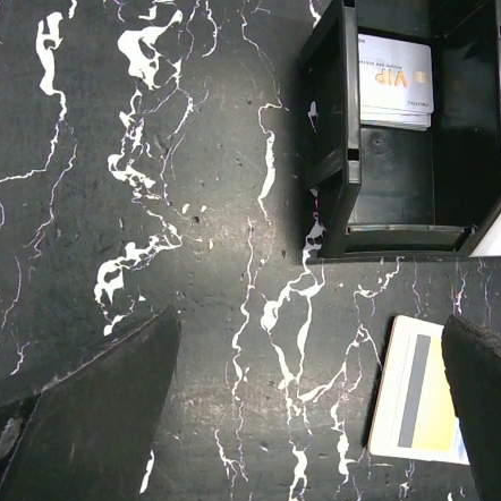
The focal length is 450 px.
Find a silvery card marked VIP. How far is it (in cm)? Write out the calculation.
Location: (396, 78)
Endpoints: (396, 39), (396, 126)
Apparent size = 126 - 39 = 87 px
Real size: about 6.6 cm
Distance from the camera = focal length * real size / apparent size = 450 * 6.6 / 87 = 34.1 cm
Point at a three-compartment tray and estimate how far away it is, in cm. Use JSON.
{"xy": [339, 183], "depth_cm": 25.6}
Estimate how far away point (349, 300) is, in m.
0.33
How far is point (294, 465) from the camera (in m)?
0.31
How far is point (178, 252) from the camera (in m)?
0.29
